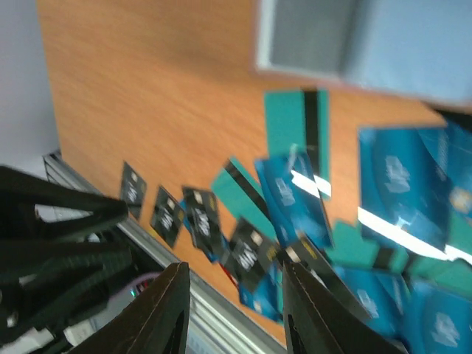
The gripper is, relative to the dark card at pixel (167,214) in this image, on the right.
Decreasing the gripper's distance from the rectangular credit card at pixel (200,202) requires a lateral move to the left.
